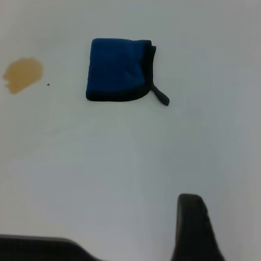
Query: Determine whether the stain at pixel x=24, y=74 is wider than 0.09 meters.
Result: No
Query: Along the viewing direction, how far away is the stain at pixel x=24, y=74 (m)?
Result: 0.608 meters
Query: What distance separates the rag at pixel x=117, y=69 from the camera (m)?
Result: 0.597 meters
